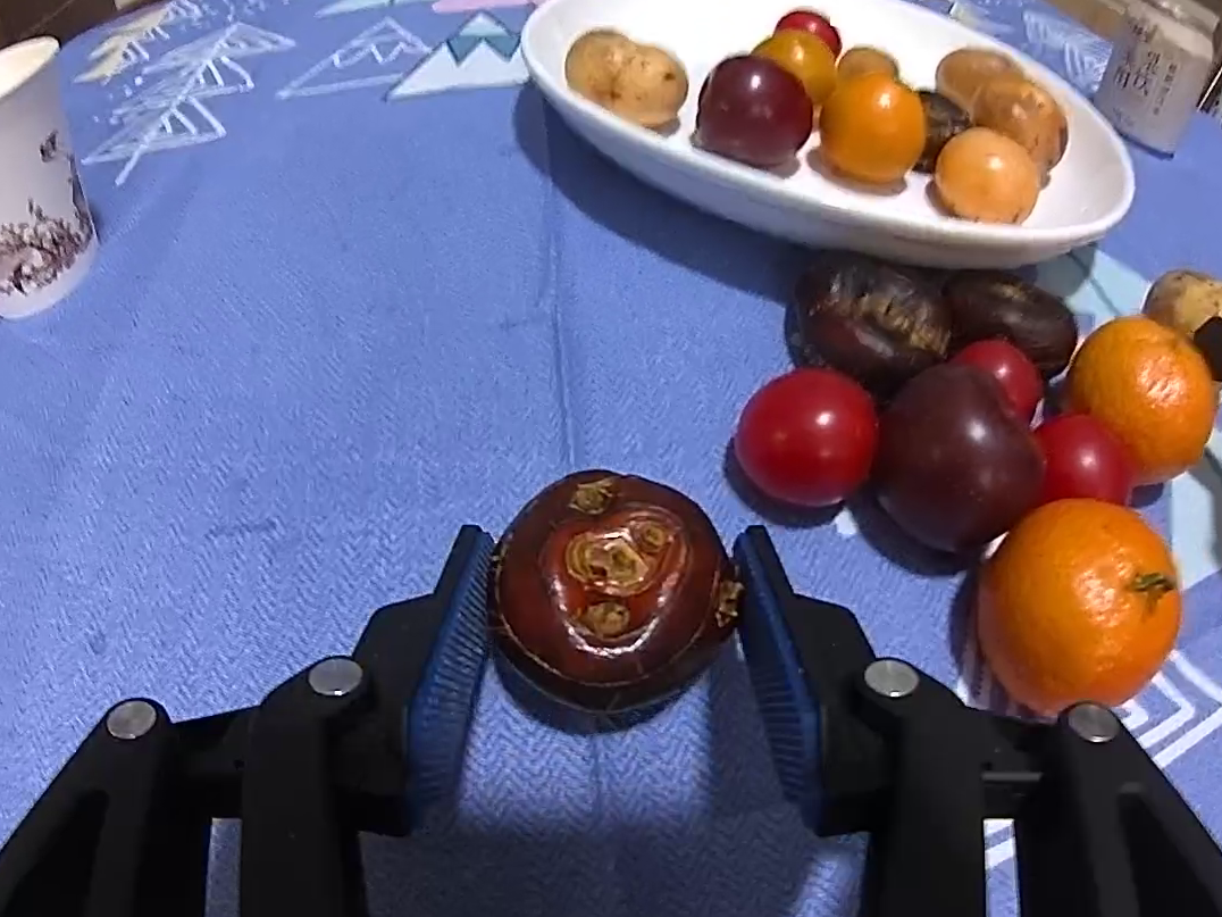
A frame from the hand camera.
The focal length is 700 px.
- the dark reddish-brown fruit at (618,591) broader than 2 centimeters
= yes
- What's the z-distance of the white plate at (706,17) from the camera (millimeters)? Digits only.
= 322
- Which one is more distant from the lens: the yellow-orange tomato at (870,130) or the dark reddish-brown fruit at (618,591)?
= yellow-orange tomato
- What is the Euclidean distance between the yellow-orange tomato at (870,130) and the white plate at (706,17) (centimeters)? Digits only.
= 15.6
